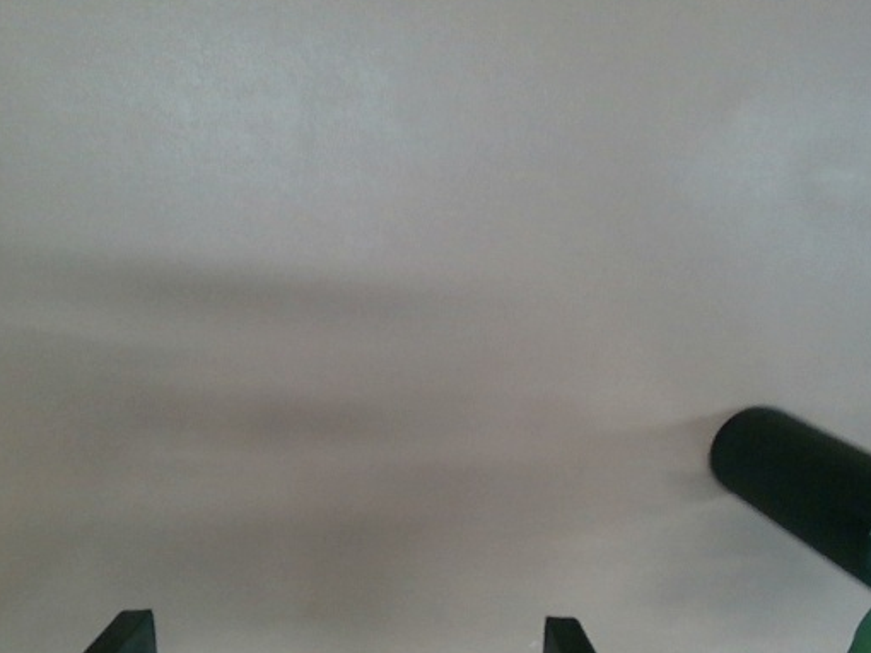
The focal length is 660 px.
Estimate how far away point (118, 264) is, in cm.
48.8
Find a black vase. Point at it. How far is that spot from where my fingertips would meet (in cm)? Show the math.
Where the fingertips would meet: at (355, 628), depth: about 16.4 cm
Black vase: at (829, 491), depth: about 50.7 cm
Ahead = object depth - fingertip depth = 50.7 - 16.4 = 34.3 cm
Right of the fingertips: about 34.4 cm
Down from the fingertips: about 2.1 cm
Total distance = sqrt(ahead^2 + right^2 + down^2) = sqrt(34.3^2 + 34.4^2 + 2.1^2) = 48.6 cm
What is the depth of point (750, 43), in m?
0.53
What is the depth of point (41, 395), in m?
0.51
